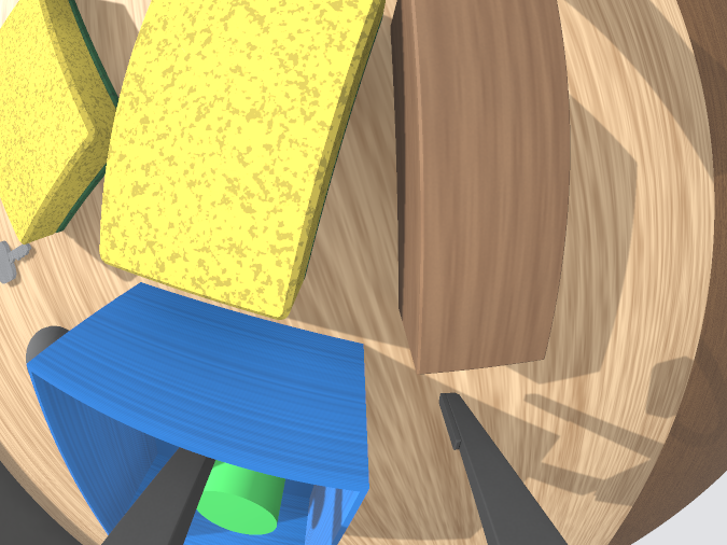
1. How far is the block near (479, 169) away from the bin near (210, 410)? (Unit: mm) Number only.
96
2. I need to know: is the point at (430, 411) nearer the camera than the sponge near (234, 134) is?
nope
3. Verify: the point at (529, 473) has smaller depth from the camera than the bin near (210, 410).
nope
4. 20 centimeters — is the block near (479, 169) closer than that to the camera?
yep
